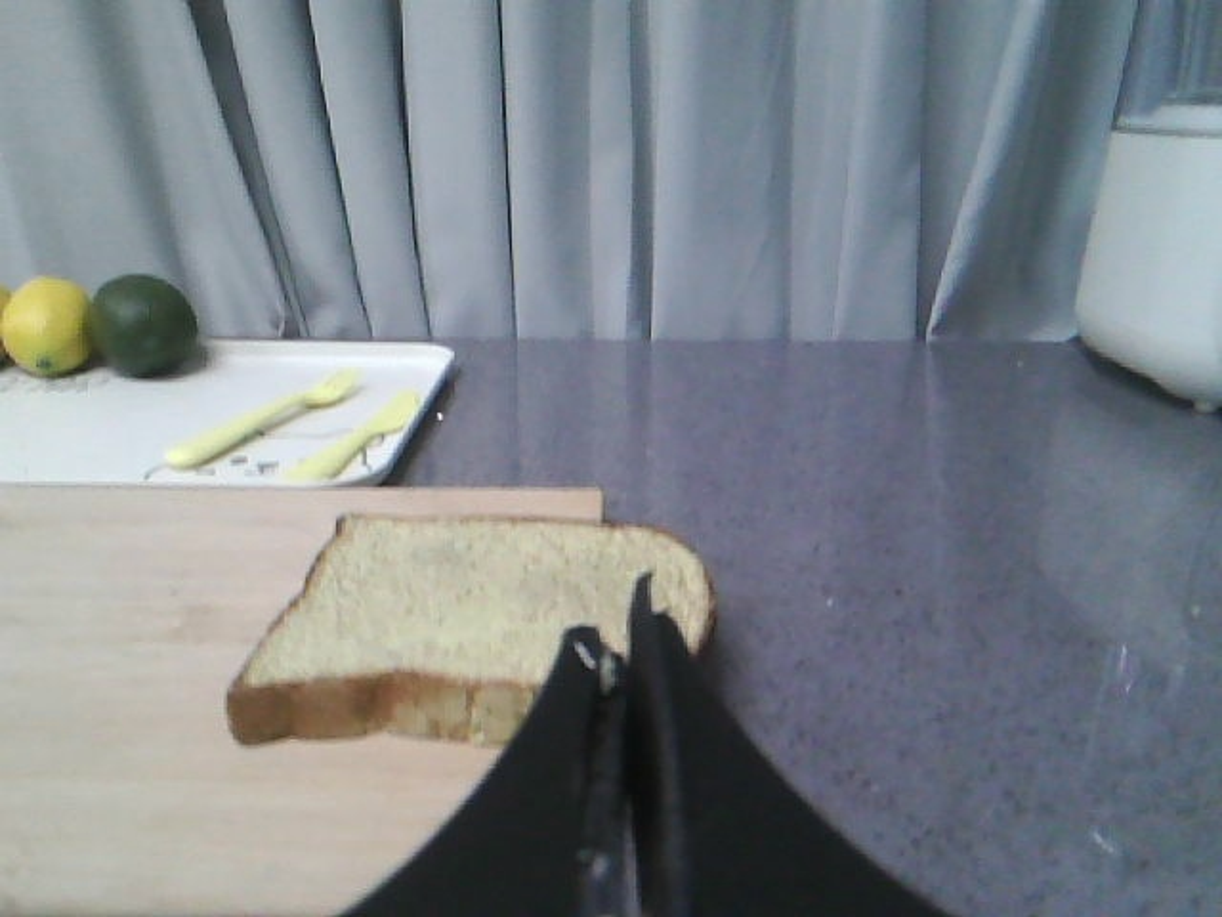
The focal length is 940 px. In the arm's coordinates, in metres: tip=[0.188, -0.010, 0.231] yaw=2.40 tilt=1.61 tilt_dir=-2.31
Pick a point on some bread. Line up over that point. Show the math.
Bread: pixel (422, 629)
Spot straight below the gripper: below the image
Offset right in the image ≈ -0.066 m
Offset up in the image ≈ 0.164 m
Image right, in the arm's axes = (cos(yaw), sin(yaw)) = (cos(2.40), sin(2.40)) = (-0.737, 0.675)
Image up, in the arm's axes = (-sin(yaw), cos(yaw)) = (-0.675, -0.737)
Move = offset right · image right + offset up · image up = -0.066 · (-0.737, 0.675) + 0.164 · (-0.675, -0.737) = (-0.062, -0.165) m
New position = tip + move = (0.188, -0.010) + (-0.062, -0.165) = (0.126, -0.175) m
Distance to move = √((-0.062)² + (-0.165)²) = 0.176 m
Already lined up (within 0.02 m)? 0.176 ≥ 0.02, so no
